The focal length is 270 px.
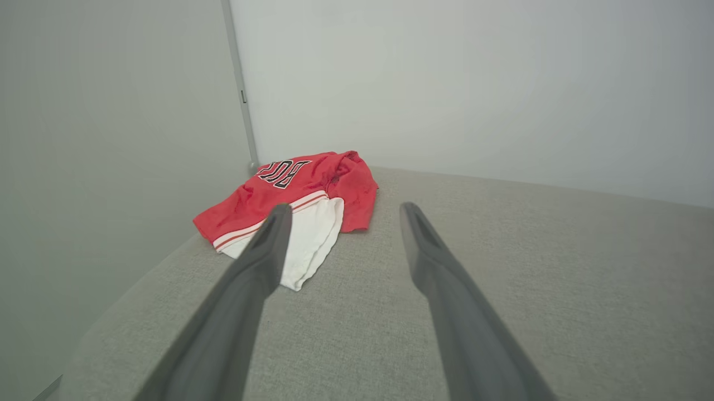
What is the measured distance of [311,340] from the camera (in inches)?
9.10

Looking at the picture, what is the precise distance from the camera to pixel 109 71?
46.7cm

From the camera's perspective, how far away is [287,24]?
2.260 ft

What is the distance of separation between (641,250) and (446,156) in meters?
0.45

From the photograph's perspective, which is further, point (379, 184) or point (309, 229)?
point (379, 184)

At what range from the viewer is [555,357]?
20.6cm

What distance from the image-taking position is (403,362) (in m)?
0.21

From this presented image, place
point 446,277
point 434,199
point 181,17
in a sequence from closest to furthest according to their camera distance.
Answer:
point 446,277
point 434,199
point 181,17

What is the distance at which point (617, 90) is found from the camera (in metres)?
0.54

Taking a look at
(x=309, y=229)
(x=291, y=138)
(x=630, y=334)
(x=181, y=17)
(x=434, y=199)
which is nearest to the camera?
(x=630, y=334)

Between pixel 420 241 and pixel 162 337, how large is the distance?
0.28 metres

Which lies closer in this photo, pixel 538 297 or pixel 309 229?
pixel 538 297

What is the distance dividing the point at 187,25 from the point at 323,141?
421 millimetres

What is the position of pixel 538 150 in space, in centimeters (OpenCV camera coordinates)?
(43.9, -10.1, 64.1)

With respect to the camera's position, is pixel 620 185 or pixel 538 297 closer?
pixel 538 297

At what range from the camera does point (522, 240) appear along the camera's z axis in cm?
32.4

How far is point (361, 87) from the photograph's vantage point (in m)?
0.71

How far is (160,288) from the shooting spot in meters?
0.29

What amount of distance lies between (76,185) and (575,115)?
0.99 metres

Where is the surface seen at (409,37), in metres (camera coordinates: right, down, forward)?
(0.125, -0.359, 0.624)

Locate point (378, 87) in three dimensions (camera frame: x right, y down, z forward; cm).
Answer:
(6.0, -26.7, 69.3)

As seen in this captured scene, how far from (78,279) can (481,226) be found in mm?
681

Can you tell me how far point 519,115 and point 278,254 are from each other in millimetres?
702
